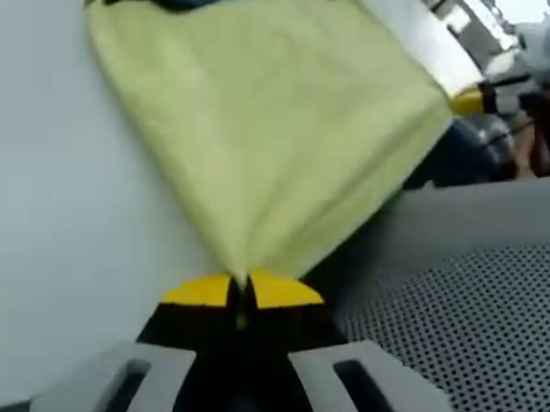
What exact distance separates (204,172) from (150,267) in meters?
0.054

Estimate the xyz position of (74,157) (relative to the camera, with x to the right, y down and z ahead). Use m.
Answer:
(-0.099, -0.021, 0.119)

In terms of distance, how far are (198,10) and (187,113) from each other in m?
0.108

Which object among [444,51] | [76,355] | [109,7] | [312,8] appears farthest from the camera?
[444,51]

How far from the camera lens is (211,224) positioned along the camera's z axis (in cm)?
13.6

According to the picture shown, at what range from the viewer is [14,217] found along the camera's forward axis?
3.81 inches

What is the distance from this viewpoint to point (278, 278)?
0.375ft

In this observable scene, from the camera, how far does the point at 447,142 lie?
85.2cm

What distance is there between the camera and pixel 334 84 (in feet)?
0.712

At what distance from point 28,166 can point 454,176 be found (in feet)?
3.614

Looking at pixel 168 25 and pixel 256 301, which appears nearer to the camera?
pixel 256 301

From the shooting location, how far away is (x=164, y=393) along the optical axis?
52mm

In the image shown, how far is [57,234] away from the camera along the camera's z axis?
0.106m

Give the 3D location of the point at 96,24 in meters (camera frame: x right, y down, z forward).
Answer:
(-0.118, -0.118, 0.140)

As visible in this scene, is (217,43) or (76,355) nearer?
(76,355)

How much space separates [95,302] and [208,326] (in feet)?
0.204

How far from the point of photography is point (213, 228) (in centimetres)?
13.5
